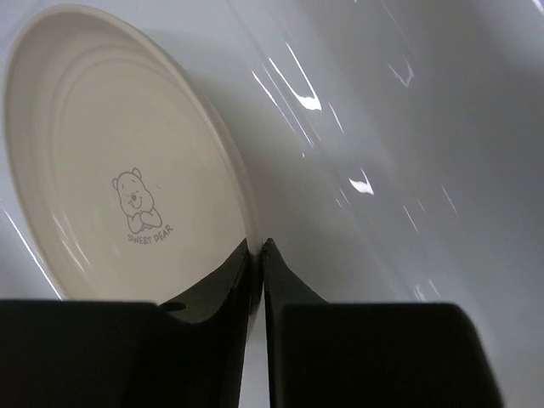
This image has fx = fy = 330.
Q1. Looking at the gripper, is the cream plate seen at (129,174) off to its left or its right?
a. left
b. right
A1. a

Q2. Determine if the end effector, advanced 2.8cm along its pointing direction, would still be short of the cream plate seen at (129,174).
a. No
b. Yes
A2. b

